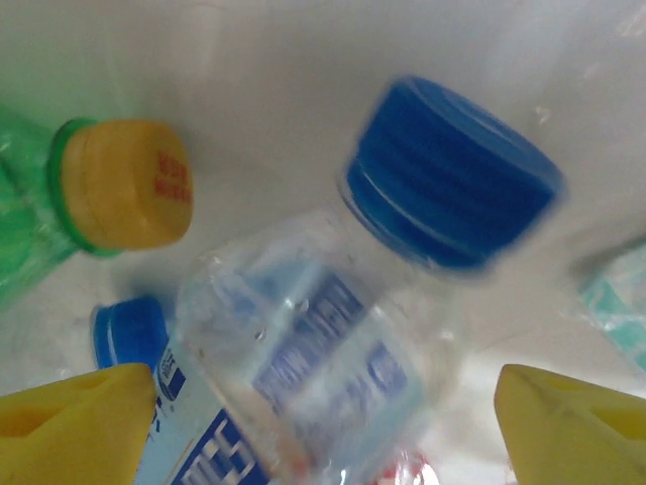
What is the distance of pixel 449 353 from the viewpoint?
14.0 centimetres

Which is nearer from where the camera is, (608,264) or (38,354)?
(608,264)

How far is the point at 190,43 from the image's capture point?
0.092m

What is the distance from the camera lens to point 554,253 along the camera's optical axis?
111mm

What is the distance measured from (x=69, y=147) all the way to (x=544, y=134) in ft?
0.349

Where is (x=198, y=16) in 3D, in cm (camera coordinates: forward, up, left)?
(8.9, 5.1, 2.8)

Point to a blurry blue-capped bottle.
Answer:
(333, 333)

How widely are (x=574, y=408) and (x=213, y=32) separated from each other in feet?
0.349

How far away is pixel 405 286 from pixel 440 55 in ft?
0.220

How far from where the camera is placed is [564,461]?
2.75 inches

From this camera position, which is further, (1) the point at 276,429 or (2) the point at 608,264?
(2) the point at 608,264

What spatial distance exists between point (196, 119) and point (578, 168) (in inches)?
3.81

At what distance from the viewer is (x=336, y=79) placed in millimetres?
93

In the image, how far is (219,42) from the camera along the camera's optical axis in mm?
91

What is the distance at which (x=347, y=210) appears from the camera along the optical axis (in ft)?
0.367

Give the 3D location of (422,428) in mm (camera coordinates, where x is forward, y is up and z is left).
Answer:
(169, -80, -43)

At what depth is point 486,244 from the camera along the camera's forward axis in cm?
6.7

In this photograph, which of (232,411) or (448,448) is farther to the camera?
(448,448)
